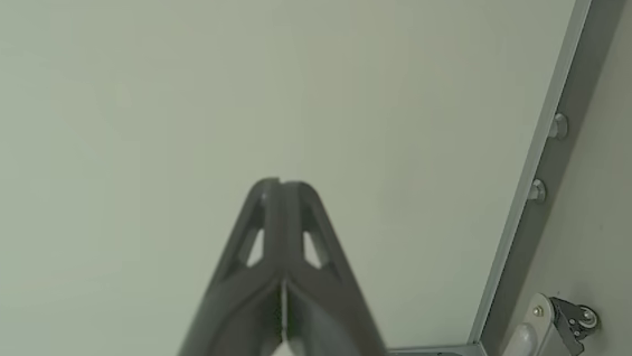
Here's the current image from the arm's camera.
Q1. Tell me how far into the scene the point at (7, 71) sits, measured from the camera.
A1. 0.577 meters

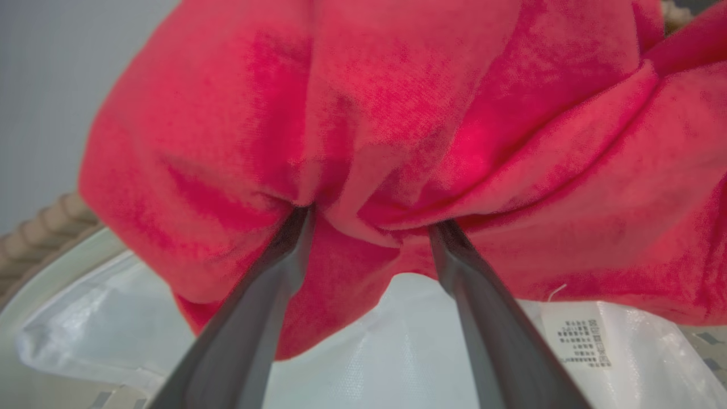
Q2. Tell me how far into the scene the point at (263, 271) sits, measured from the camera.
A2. 0.073 meters

